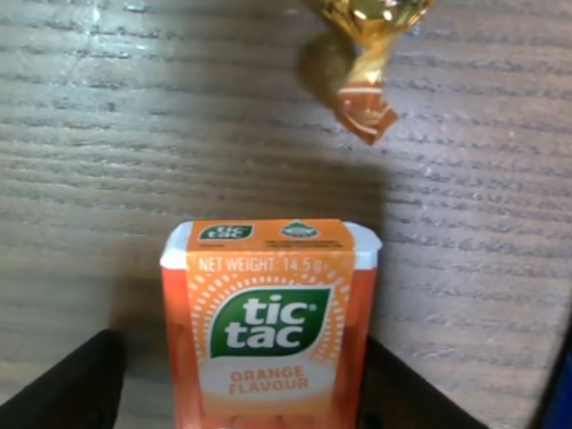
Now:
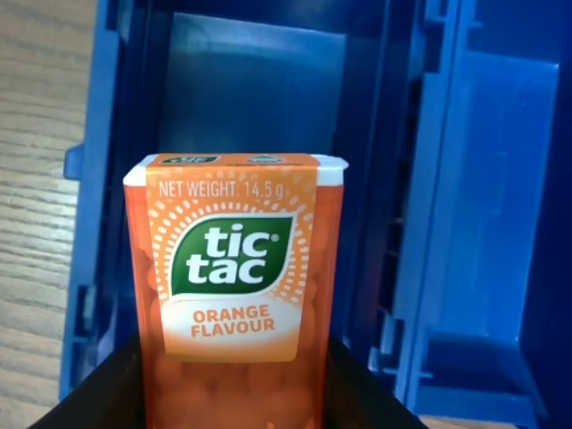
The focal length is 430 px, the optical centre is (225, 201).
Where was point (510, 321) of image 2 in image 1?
out of view
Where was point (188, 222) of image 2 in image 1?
moved
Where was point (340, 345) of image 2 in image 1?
on the gripper
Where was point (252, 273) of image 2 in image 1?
moved
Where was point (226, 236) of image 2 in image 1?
moved
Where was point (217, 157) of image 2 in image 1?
moved
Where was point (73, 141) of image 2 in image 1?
out of view
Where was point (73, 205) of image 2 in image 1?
out of view
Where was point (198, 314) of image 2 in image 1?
moved
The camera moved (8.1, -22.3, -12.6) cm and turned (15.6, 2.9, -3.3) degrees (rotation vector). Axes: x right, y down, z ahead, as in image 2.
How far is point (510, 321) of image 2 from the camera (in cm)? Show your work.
Same point in image 1: out of view, so can't triangulate
Estimated depth ≈ 20.4 cm
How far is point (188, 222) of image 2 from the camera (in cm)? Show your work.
Same point in image 1: it moved, so can't triangulate
Estimated depth ≈ 7.4 cm
